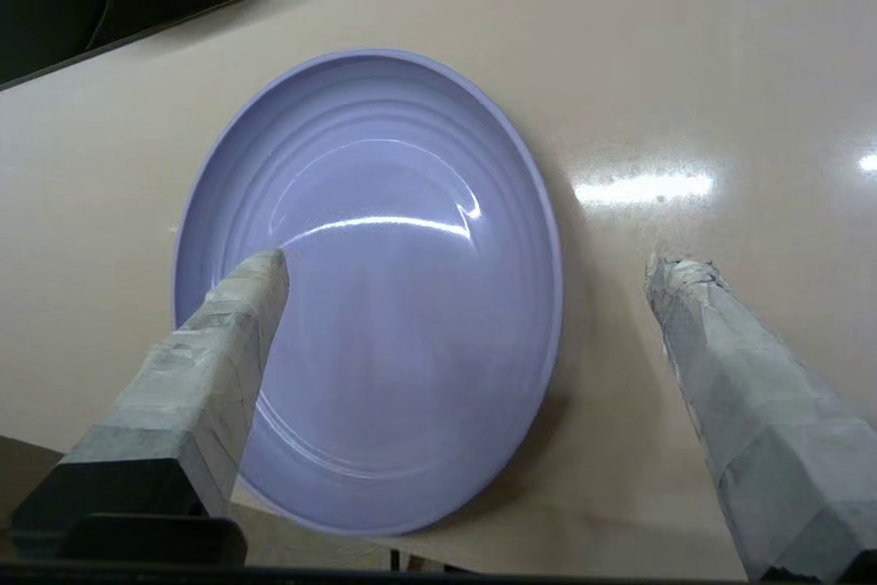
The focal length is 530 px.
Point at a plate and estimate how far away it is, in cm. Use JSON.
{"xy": [371, 284], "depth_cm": 23.0}
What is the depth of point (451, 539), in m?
0.212
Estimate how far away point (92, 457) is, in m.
0.071
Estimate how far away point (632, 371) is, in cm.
18.0
